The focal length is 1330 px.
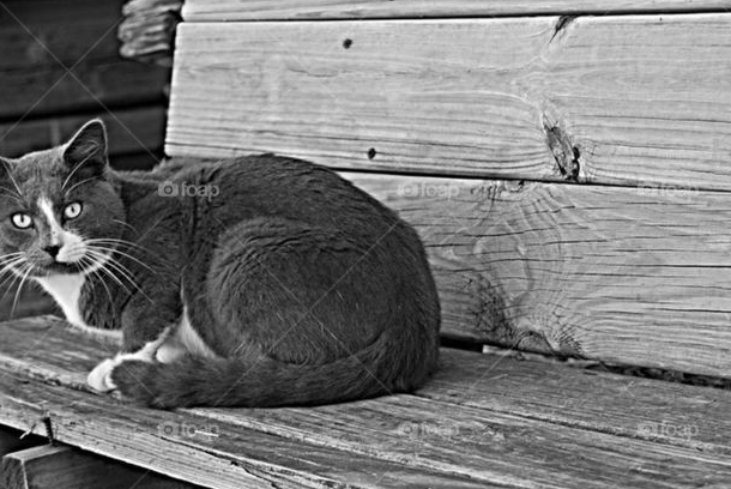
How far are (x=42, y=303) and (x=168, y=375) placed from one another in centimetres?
393

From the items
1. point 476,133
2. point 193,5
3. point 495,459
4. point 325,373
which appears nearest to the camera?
point 495,459

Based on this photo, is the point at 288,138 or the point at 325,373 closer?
the point at 325,373

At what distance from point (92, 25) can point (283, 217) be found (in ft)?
15.7

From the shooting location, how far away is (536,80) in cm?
261

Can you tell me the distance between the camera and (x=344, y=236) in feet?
7.83

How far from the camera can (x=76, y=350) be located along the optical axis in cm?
276

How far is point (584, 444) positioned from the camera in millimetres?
1956

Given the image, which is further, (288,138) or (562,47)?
(288,138)

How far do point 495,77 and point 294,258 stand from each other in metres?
0.62

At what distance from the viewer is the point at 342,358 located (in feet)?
7.50

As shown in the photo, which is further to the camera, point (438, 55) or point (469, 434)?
point (438, 55)

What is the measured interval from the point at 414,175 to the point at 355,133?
0.18 meters

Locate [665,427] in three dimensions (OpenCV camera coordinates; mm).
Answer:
(462, 281, 2036)

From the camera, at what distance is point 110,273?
2.52 meters

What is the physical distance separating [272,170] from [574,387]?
2.36 feet

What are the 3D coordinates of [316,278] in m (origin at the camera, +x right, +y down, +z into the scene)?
(-0.08, 0.06, 2.33)

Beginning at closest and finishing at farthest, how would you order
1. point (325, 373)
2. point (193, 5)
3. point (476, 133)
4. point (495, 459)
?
point (495, 459) < point (325, 373) < point (476, 133) < point (193, 5)

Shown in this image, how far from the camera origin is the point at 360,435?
2.05 meters

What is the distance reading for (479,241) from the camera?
273cm

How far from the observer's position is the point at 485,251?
2723 millimetres

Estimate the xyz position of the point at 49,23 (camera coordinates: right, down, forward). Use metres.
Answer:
(-1.61, -1.13, 6.81)

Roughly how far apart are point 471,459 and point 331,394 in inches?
16.7
